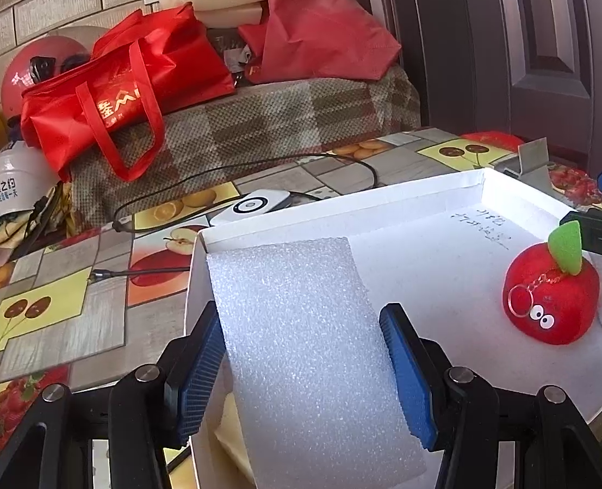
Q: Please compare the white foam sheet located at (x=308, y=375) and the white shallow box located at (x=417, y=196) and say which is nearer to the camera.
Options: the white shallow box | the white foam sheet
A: the white foam sheet
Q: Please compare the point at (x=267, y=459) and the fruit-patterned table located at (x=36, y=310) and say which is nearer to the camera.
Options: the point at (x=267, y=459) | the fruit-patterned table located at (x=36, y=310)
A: the point at (x=267, y=459)
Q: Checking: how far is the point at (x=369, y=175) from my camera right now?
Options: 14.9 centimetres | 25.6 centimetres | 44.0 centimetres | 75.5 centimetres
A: 44.0 centimetres
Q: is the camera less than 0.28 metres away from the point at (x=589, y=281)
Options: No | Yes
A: Yes
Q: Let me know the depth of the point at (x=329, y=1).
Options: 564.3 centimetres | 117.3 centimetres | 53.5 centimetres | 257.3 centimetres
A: 53.5 centimetres
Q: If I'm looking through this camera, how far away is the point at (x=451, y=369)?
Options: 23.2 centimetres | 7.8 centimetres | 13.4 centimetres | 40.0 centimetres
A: 7.8 centimetres
